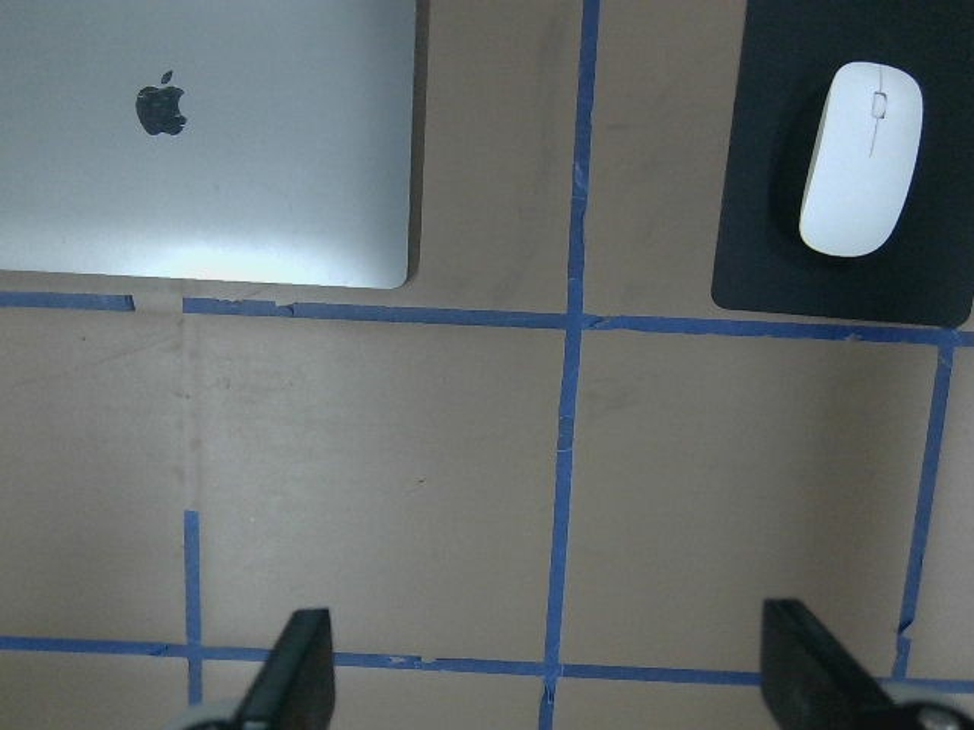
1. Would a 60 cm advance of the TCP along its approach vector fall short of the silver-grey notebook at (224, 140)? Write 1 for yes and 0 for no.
0
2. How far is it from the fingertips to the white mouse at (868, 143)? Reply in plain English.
Right now, the white mouse at (868, 143) is 37.2 cm from the gripper tips.
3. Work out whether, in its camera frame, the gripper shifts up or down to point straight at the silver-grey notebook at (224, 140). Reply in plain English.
Aiming the end effector at the silver-grey notebook at (224, 140) requires, in the camera image, a move up.
